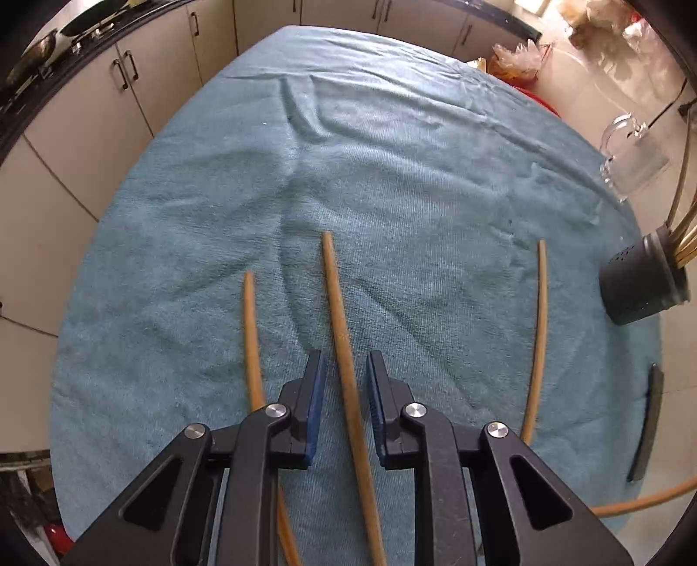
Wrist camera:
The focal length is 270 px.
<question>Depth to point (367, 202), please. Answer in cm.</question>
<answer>around 16.2 cm</answer>
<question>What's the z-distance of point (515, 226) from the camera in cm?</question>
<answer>around 17.7 cm</answer>
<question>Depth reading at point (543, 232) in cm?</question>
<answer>around 18.2 cm</answer>
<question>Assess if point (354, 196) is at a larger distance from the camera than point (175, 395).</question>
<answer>yes</answer>
